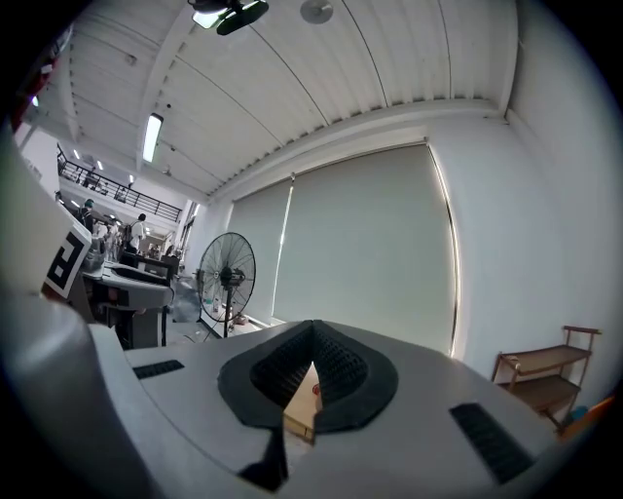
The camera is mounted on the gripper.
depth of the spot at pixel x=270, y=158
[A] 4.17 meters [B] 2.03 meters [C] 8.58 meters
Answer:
[B]
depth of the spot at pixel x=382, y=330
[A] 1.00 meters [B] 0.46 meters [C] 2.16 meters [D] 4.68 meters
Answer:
[A]
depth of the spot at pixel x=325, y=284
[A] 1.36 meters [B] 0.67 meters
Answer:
[A]
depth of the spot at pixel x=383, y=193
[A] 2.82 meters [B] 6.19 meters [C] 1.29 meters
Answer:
[C]
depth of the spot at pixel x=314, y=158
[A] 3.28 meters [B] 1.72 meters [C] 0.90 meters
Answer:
[B]
